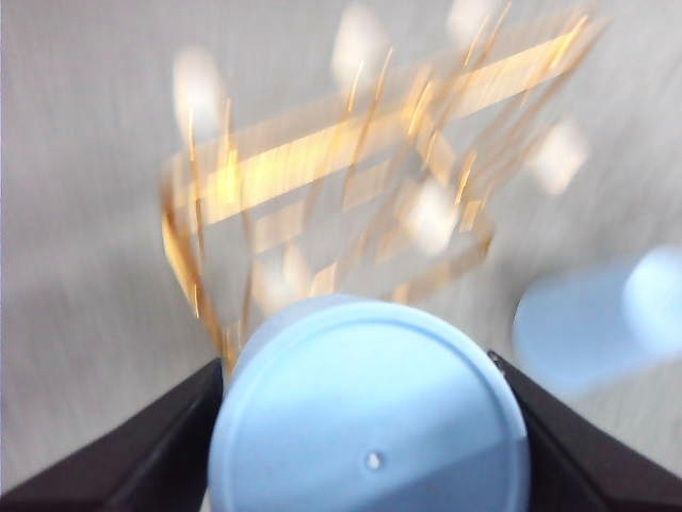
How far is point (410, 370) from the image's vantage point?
91mm

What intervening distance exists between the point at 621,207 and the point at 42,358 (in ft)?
1.56

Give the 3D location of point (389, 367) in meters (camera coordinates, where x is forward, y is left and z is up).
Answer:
(0.091, -0.006, -0.021)

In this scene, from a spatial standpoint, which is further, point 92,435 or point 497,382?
point 92,435

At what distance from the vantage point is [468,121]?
442 millimetres

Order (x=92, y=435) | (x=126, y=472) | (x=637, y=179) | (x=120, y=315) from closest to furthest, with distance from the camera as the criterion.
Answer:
(x=126, y=472)
(x=92, y=435)
(x=120, y=315)
(x=637, y=179)

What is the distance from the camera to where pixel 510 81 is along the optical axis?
0.47 m

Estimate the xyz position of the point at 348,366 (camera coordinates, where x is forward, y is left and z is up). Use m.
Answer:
(0.089, 0.001, -0.020)

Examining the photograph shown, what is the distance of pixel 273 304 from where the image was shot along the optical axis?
0.35 metres

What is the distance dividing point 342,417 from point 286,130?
34.2cm

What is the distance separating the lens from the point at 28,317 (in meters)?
0.32

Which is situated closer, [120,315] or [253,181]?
[120,315]

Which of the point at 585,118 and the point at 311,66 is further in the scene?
the point at 585,118

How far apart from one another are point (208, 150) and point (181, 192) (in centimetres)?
4.1

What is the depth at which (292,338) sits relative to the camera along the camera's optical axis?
88mm

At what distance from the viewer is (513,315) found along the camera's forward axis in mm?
390

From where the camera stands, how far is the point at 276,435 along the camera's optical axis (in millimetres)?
86

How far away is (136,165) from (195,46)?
12.0 cm

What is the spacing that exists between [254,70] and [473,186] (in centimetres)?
21.2

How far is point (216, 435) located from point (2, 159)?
35.8 centimetres

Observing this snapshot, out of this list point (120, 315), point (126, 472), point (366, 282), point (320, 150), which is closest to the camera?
point (126, 472)

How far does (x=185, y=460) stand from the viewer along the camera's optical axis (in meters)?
0.10

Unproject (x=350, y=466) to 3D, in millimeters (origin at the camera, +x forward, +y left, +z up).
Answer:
(88, 1, -38)
